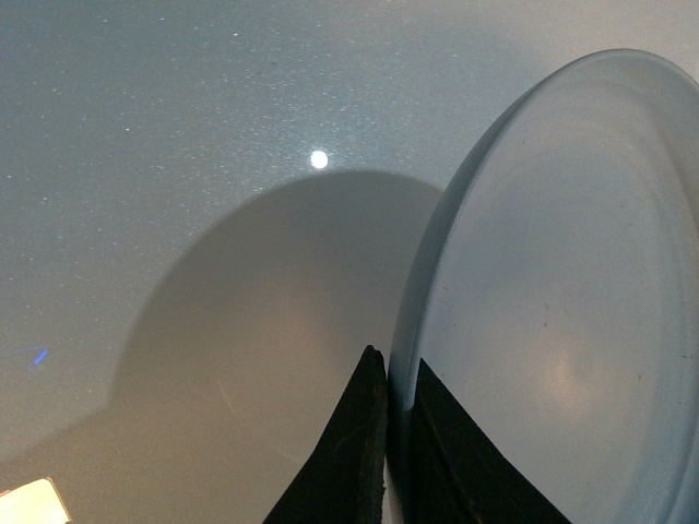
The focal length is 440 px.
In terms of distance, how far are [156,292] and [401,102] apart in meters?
0.13

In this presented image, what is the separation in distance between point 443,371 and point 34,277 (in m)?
0.12

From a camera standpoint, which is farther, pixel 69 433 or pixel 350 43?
pixel 350 43

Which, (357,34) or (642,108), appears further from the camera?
(357,34)

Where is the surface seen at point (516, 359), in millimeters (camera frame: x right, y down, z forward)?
(50, 28, 131)

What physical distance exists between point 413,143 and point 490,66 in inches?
2.72

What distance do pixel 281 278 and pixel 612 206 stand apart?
0.12 metres

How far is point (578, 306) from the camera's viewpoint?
0.482 feet

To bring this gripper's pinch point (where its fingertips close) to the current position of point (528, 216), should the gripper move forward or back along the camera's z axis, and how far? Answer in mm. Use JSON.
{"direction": "forward", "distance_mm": 30}

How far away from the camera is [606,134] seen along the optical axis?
147 mm

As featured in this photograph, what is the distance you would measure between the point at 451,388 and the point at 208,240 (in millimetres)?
94

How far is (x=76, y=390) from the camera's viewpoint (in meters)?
0.13

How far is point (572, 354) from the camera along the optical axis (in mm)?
146

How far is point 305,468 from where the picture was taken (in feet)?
0.22

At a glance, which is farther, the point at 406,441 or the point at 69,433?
the point at 69,433

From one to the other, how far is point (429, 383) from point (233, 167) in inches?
4.29

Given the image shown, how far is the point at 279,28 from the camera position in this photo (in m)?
0.17

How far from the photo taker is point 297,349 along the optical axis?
16.7 centimetres

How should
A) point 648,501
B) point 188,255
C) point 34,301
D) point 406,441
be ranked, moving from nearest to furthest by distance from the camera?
point 406,441 < point 34,301 < point 188,255 < point 648,501

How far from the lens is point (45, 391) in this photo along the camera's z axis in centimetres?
12.8

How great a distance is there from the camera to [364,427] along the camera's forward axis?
0.241 feet

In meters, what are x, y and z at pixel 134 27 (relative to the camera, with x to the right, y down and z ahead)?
(-0.070, -0.078, 0.141)

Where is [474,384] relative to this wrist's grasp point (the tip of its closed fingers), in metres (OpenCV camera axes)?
(0.027, 0.012, 0.021)

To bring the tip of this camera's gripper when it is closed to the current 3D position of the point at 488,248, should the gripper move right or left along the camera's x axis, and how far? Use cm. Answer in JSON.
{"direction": "right", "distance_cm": 3.1}

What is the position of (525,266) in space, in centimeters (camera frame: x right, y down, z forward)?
(5.4, 0.0, 13.2)

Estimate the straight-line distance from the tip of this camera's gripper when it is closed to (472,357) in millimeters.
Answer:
32

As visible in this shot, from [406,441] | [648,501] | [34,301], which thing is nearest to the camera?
[406,441]
